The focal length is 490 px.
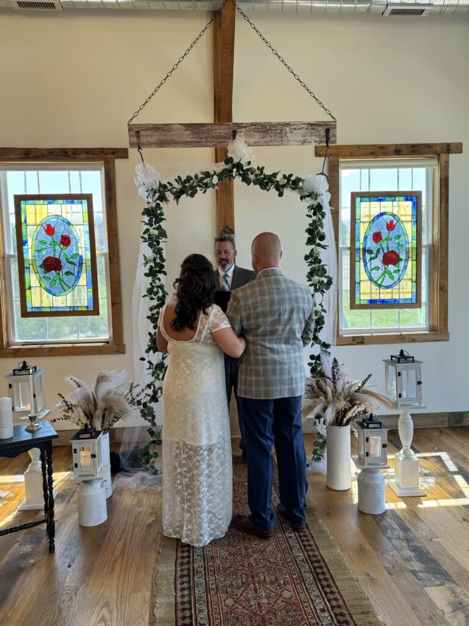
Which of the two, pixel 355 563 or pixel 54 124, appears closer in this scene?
pixel 355 563

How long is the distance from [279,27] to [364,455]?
12.1 feet

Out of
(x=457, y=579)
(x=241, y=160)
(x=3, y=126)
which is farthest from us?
(x=3, y=126)

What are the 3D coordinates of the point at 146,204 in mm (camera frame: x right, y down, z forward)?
(-799, -982, 4410)

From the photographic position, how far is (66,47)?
4.23 meters

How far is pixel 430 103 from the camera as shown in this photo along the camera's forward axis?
14.9ft

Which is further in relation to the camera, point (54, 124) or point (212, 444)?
point (54, 124)

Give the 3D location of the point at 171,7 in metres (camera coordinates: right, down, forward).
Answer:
(-0.50, -2.44, 3.89)

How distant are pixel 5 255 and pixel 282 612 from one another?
3.74m

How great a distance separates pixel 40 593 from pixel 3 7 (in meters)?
4.37

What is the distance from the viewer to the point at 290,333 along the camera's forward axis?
106 inches

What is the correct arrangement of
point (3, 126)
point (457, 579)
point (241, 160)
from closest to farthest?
point (457, 579) < point (241, 160) < point (3, 126)

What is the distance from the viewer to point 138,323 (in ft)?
11.9

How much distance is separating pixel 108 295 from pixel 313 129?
2307 mm

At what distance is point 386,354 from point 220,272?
1.93m

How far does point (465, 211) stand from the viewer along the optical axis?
4.66 meters

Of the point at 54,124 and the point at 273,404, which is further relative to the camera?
the point at 54,124

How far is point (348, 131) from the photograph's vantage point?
14.7 feet

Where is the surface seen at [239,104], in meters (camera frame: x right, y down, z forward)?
(0.05, -1.87, 4.37)

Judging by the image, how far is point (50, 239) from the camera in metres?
4.45

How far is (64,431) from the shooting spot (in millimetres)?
4559

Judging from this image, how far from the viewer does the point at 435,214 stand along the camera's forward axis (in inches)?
184

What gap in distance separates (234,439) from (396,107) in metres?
3.40
